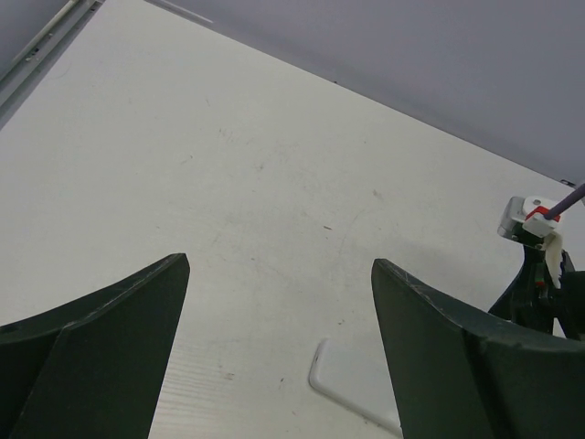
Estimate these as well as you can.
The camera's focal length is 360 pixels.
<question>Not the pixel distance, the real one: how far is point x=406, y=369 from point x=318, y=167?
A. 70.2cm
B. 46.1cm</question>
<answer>B.</answer>
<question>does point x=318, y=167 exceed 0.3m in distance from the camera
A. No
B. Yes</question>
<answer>B.</answer>
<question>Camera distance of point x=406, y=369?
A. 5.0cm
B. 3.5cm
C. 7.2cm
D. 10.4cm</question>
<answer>D.</answer>
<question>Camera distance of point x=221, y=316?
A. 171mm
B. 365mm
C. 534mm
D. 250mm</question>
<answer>B.</answer>
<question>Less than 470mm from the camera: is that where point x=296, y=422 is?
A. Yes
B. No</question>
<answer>A.</answer>
